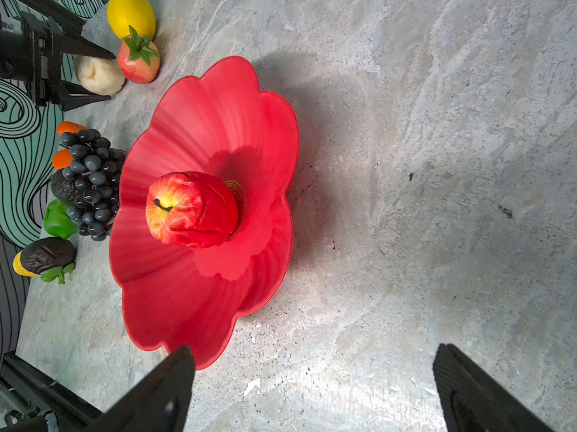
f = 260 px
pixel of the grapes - (94, 178)
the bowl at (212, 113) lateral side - Left.
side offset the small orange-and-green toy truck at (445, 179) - Not visible.
